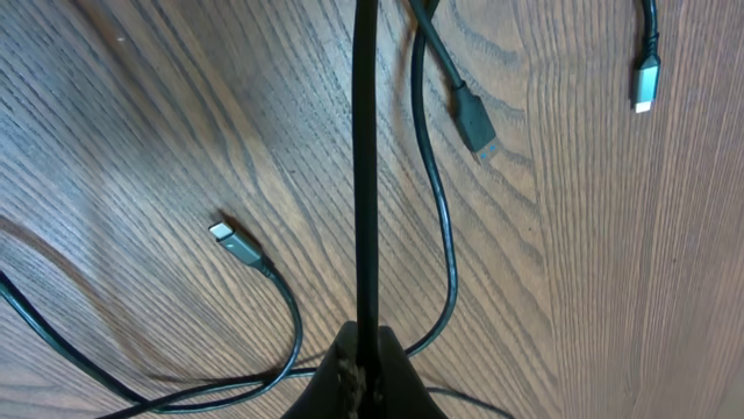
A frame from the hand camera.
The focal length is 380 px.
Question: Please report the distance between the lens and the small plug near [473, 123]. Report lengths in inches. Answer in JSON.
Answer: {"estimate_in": 7.2}

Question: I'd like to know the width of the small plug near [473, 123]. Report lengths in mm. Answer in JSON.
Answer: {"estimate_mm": 16}

